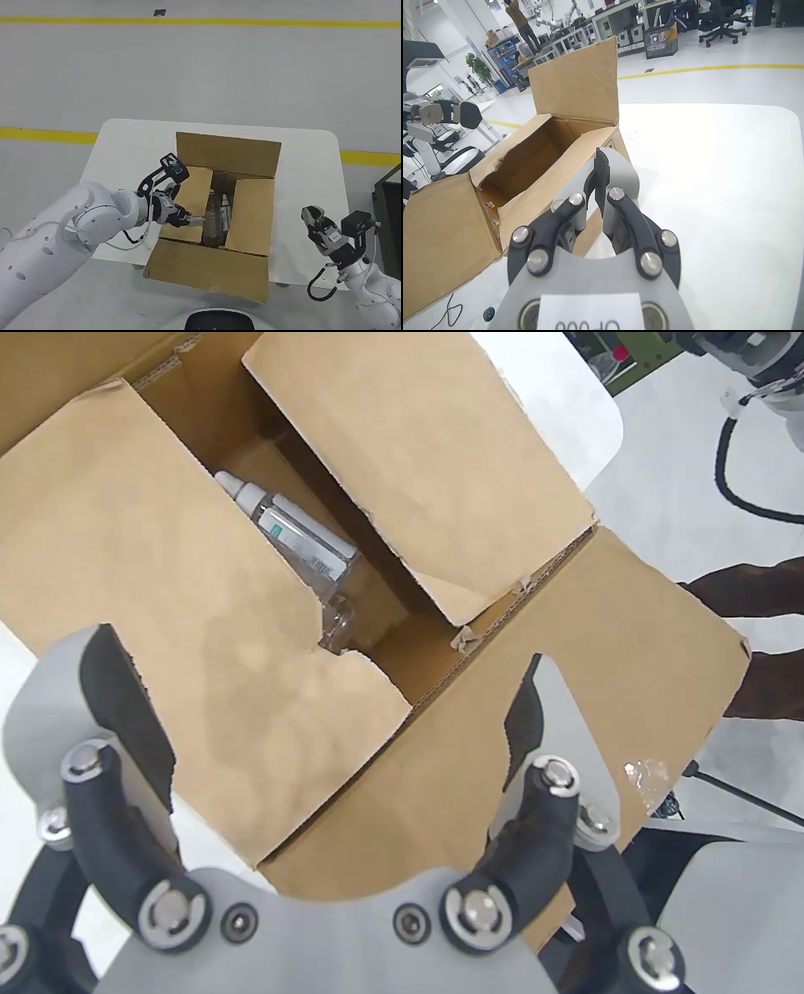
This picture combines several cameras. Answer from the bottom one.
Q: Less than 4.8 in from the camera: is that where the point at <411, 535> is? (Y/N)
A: N
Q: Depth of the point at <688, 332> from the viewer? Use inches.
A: 9.5 in
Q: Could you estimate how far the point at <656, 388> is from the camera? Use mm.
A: 1432 mm
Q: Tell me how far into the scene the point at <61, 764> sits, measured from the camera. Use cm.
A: 6.6 cm
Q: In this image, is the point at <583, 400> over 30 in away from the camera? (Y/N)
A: N
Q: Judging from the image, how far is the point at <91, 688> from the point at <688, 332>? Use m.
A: 0.353 m
